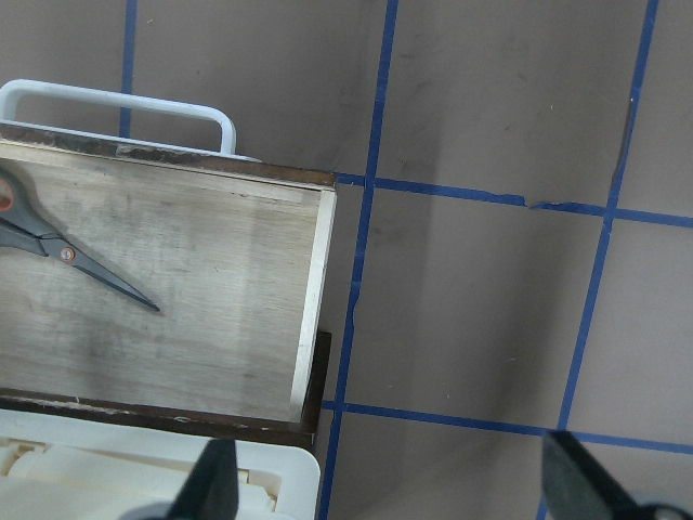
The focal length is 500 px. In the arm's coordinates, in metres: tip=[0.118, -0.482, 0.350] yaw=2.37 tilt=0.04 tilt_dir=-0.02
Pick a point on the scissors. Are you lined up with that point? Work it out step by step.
Scissors: at (25, 232)
Where the gripper would land: (372, 274)
Error right in the image ≈ -0.269 m
Error up in the image ≈ 0.057 m
Image right, in the arm's axes = (cos(yaw), sin(yaw)) = (cos(2.37), sin(2.37)) = (-0.717, 0.697)
Image up, in the arm's axes = (-sin(yaw), cos(yaw)) = (-0.697, -0.717)
Move = error right * image right + error up * image up = -0.269 * (-0.717, 0.697) + 0.057 * (-0.697, -0.717) = (0.153, -0.228) m
New position = tip + move = (0.118, -0.482) + (0.153, -0.228) = (0.271, -0.710) m
Length of the move = sqrt(0.153^2 + (-0.228)^2) = 0.275 m
Lined up (within 0.02 m)? 0.275 >= 0.02, so no
